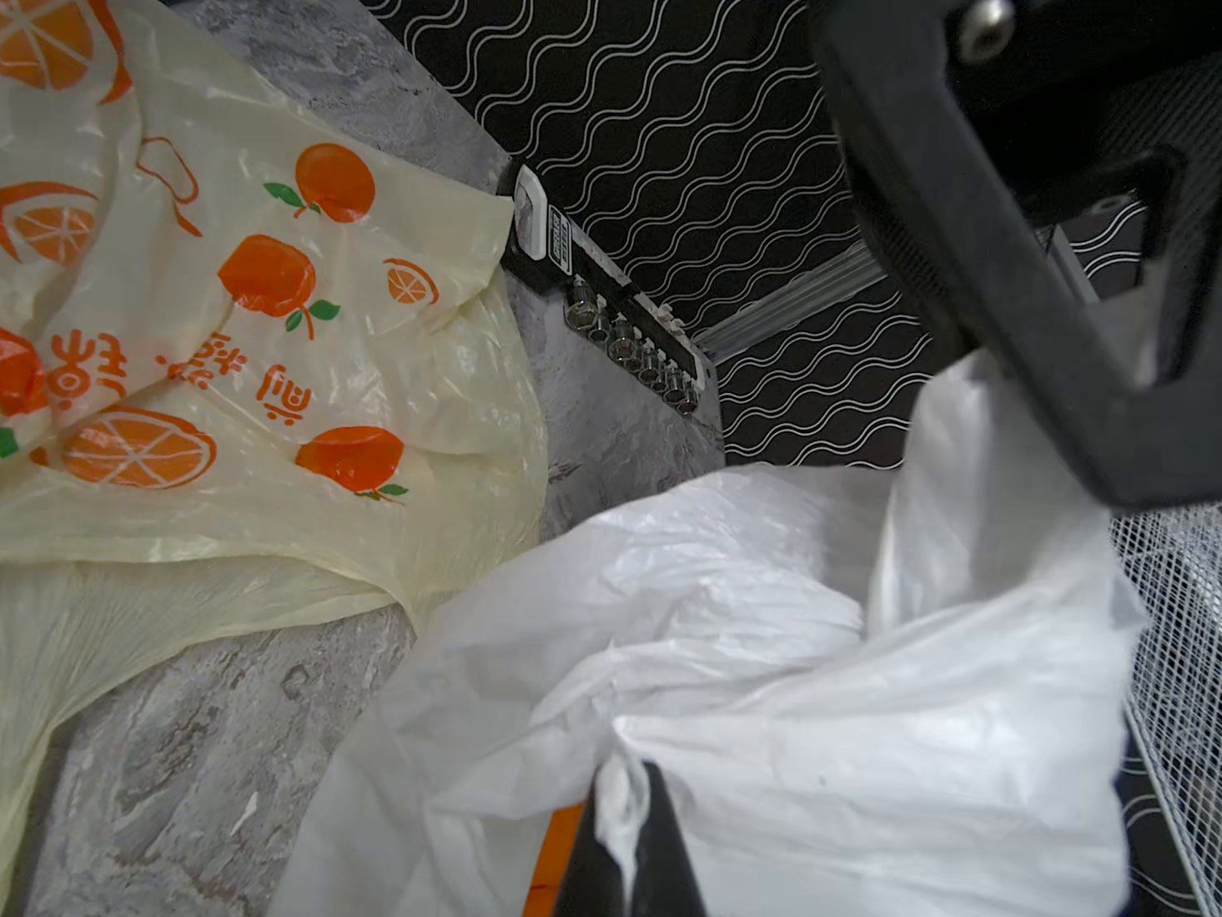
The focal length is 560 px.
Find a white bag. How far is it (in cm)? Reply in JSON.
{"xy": [883, 747], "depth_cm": 8.9}
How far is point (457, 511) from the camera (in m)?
0.349
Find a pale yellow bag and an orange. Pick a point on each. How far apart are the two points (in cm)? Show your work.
Pale yellow bag: pixel (194, 357), depth ≈ 26.5 cm
Orange: pixel (133, 447), depth ≈ 23.1 cm
Gap across the image ≈ 4.2 cm
Depth gap = 26.5 - 23.1 = 3.4 cm
Straight-line distance = √(gap across the image² + depth gap²) = √(4.2² + 3.4²) = 5.4 cm
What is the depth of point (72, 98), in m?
0.243
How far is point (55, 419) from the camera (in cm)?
21.2
